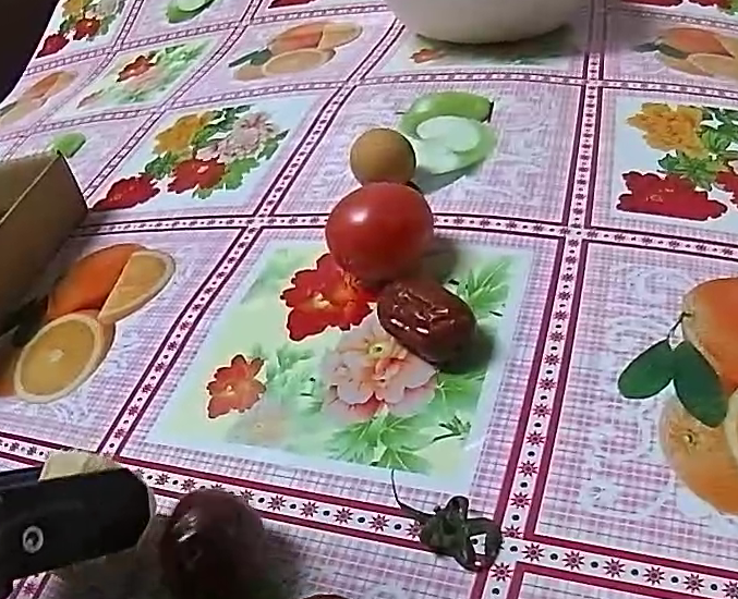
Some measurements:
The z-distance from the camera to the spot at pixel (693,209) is 0.224 metres.
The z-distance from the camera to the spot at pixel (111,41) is 0.523 metres.
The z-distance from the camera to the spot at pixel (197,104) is 0.385 metres.
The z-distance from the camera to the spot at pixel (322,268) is 0.237 metres.
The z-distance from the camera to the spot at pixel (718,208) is 0.223 metres.
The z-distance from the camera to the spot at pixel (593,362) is 0.179 metres.
